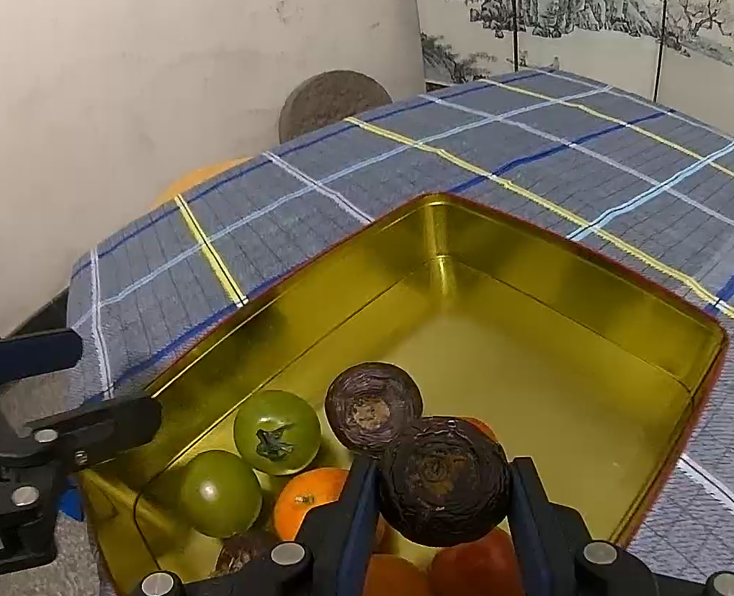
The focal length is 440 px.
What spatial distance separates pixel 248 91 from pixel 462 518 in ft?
5.344

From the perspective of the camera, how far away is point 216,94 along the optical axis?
1.380 m

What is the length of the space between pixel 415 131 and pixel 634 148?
0.743ft

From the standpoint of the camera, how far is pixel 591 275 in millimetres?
189

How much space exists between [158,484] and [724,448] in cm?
27.5

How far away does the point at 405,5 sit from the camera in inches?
59.05

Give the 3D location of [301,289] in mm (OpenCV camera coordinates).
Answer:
(-32, -4, 215)

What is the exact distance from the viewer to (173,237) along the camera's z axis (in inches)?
14.96

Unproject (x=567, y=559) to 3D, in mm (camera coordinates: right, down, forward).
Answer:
(36, 48, 65)

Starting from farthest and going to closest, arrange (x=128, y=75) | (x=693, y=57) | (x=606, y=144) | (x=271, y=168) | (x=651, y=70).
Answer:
(x=128, y=75), (x=651, y=70), (x=693, y=57), (x=271, y=168), (x=606, y=144)

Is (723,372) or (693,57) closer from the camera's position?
(723,372)

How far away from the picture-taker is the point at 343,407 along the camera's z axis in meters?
0.175

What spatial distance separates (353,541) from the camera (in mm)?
79

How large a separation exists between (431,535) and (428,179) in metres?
0.307

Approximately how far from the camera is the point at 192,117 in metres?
1.381

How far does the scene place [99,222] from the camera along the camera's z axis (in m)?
1.383

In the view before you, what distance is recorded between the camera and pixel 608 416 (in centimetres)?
17.0

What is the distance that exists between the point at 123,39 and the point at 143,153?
424 millimetres

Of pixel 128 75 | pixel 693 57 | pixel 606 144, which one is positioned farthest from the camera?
pixel 128 75

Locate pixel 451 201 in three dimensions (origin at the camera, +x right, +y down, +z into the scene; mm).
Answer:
(45, -54, 236)

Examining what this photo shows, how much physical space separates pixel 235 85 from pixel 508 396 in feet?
5.080

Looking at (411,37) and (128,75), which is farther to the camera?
(411,37)

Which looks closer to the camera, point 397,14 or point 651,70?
point 651,70
